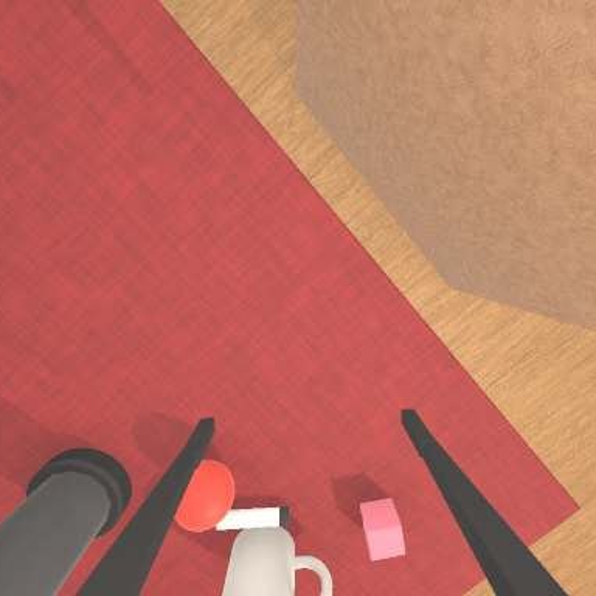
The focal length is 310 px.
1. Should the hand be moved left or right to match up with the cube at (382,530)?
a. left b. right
b
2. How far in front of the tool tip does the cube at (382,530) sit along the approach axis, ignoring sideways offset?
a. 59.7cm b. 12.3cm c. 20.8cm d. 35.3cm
b
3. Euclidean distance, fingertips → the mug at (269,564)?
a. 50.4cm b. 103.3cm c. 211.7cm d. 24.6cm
d
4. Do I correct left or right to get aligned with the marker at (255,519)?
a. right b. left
b
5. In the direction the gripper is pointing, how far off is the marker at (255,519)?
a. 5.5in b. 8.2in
a
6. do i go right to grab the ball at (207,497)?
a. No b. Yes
a
